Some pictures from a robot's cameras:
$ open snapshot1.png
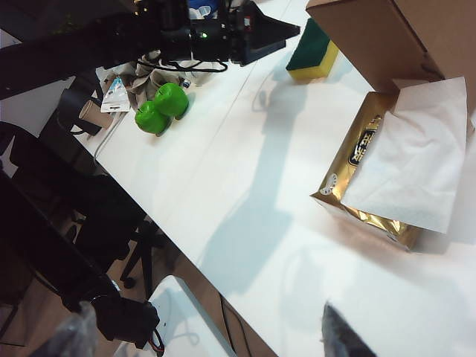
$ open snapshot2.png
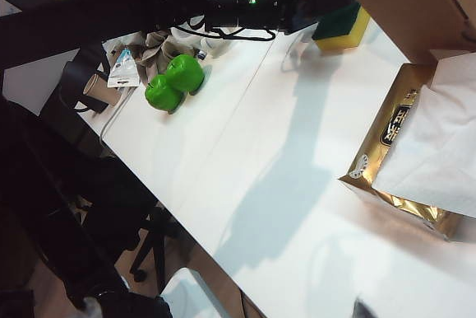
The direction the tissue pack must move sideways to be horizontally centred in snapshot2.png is left.
